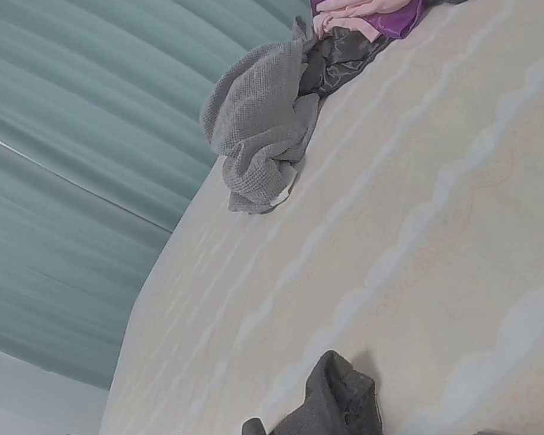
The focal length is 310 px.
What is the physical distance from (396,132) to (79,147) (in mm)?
1699

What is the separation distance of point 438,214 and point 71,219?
76.54 inches

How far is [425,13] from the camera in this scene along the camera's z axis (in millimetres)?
302

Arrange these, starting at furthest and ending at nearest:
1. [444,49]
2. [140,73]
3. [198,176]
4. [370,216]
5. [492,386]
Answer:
1. [198,176]
2. [140,73]
3. [444,49]
4. [370,216]
5. [492,386]

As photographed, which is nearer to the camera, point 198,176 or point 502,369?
point 502,369

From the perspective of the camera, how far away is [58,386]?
6.479 feet

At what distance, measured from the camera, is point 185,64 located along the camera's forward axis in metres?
1.410

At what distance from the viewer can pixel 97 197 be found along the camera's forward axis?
162.0 cm

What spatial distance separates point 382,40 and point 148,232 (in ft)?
5.410

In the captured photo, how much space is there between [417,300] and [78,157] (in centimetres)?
178.7

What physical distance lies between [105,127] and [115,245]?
67.0cm

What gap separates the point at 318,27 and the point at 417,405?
0.462 m

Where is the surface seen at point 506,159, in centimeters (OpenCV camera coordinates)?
(10.4, -3.2, 11.6)

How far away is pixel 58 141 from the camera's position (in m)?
1.454

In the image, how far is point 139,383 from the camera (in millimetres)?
520

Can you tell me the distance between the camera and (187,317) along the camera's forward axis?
1.389 feet

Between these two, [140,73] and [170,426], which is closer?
[170,426]

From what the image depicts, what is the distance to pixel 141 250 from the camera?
1.782 meters

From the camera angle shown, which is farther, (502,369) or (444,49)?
(444,49)

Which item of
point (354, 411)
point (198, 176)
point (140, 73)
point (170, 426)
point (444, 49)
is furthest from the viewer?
point (198, 176)

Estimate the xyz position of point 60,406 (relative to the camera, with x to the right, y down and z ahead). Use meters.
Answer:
(-1.701, 1.318, 1.855)

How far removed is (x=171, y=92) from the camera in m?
1.456

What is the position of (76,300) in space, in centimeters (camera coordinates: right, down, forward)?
(-132.7, 48.5, 186.3)
